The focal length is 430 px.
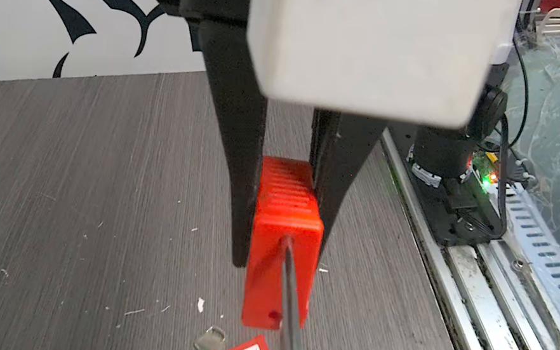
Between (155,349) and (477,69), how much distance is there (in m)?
0.359

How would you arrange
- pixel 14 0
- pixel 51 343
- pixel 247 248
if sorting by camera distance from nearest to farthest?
1. pixel 247 248
2. pixel 51 343
3. pixel 14 0

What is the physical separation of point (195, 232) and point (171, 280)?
5.5 cm

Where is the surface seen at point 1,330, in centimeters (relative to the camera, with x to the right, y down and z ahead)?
(-23.4, 12.2, 37.2)

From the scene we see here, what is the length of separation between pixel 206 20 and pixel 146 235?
35.4 centimetres

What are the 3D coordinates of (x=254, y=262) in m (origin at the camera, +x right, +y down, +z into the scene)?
(-0.007, 0.024, 0.128)

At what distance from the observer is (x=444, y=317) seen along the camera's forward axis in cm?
38.4

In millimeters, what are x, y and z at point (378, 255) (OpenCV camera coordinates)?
(97, 72, 417)

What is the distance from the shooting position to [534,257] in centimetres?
40.6

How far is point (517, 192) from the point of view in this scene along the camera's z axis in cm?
46.7

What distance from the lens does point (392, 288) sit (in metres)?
0.394

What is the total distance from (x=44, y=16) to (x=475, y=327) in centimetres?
69.6

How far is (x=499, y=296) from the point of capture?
1.268ft

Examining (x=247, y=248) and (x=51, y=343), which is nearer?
(x=247, y=248)

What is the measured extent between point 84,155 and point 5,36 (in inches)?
11.71

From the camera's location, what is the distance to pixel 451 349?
0.353 metres

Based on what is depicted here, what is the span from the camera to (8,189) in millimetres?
489

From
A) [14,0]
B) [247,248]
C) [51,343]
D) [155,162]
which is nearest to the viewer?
[247,248]

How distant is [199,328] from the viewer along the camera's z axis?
0.370 meters

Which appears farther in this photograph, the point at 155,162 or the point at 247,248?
the point at 155,162

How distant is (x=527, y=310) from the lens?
1.212 feet

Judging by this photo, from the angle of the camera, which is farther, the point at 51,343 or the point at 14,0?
the point at 14,0

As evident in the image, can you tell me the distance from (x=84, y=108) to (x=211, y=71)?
53.8cm
